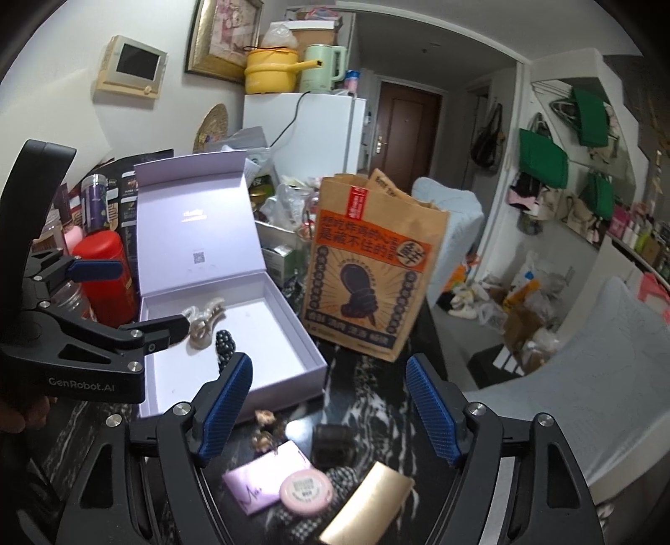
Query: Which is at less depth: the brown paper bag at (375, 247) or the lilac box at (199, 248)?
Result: brown paper bag
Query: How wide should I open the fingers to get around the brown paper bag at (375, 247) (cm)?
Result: 15.0
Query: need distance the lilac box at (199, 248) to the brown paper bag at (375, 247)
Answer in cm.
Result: 29.3
